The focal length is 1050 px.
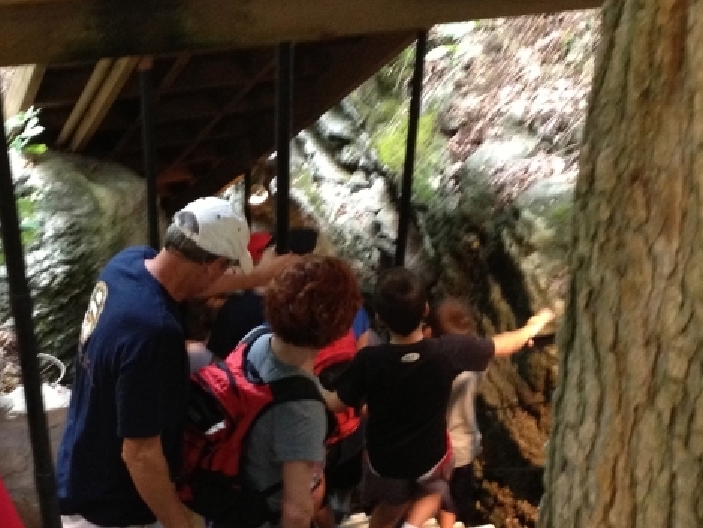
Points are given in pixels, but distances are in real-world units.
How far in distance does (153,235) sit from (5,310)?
2.74 m

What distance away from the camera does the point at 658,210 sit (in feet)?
3.80

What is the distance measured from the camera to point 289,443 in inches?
130

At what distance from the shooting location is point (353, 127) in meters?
9.99

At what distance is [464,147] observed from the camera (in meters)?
8.60

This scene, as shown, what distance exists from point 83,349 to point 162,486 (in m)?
0.49

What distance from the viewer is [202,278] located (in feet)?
10.1

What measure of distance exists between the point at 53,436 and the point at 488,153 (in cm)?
421

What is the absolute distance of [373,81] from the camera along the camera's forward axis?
994cm

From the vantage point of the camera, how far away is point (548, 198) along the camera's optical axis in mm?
7424

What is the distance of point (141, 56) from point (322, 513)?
3.45 m

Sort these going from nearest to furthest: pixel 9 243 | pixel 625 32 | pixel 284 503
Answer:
pixel 625 32
pixel 9 243
pixel 284 503

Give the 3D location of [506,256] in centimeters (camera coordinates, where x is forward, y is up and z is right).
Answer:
(756, 4, 105)

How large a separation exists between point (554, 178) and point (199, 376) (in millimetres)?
4757

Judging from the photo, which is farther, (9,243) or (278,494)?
(278,494)

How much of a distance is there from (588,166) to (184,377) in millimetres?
1996

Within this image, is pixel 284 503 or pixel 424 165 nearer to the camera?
pixel 284 503

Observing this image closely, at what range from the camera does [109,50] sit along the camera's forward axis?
2690 mm

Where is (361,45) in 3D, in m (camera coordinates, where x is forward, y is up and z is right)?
(6.00, 1.20, 0.04)

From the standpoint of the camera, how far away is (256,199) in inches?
375

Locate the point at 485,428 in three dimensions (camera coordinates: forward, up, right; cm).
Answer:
(820, -126, 101)

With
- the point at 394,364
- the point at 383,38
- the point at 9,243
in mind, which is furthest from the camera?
the point at 383,38

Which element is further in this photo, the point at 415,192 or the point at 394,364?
the point at 415,192
